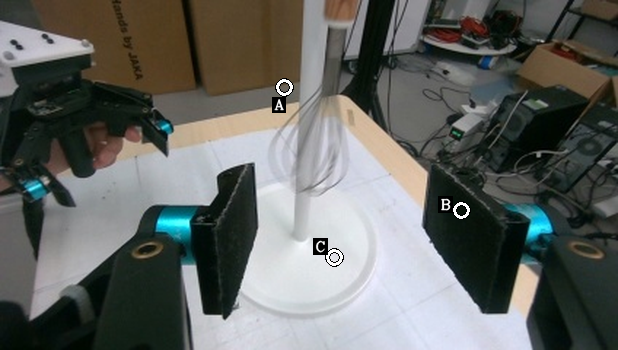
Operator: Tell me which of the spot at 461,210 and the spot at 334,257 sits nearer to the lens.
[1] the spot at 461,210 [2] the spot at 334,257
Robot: [1]
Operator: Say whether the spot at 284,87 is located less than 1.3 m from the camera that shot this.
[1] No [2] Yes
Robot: [1]
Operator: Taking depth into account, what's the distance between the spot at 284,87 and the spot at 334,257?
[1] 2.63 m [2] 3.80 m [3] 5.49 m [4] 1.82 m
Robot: [4]
